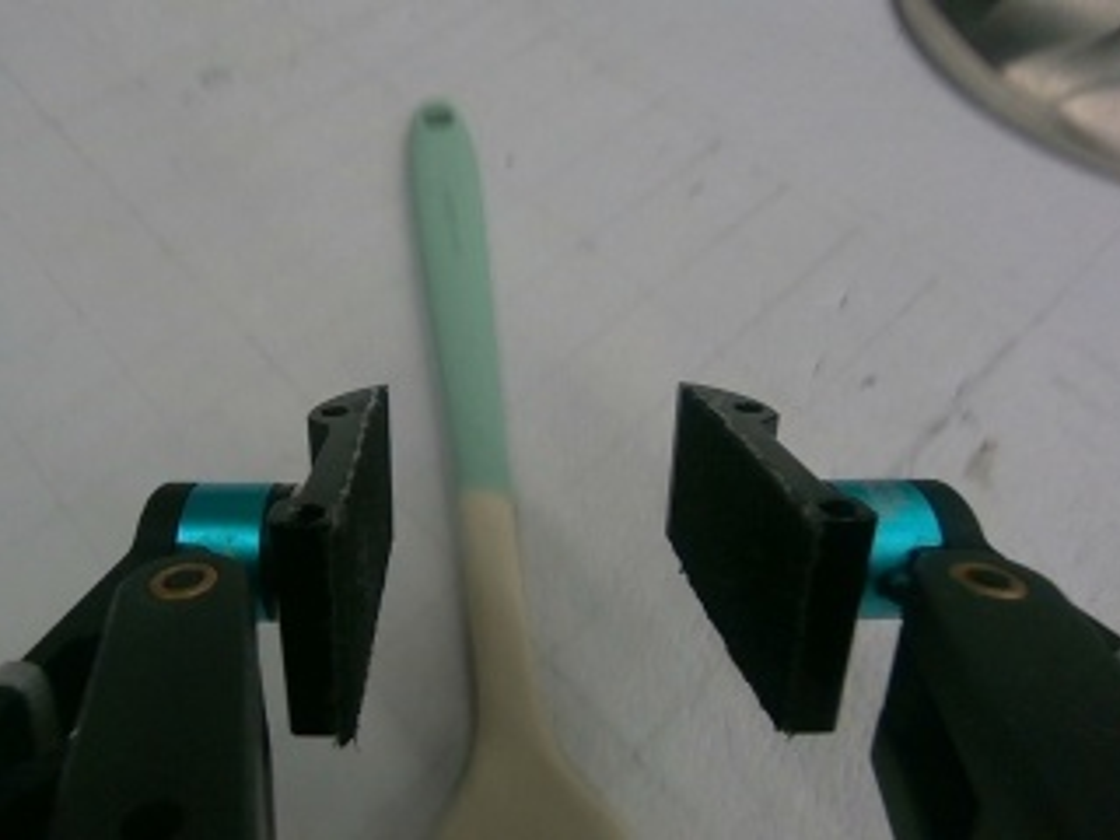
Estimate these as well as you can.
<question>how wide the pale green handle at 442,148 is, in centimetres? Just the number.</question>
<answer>1.4</answer>
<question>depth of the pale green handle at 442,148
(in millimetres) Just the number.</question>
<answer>186</answer>
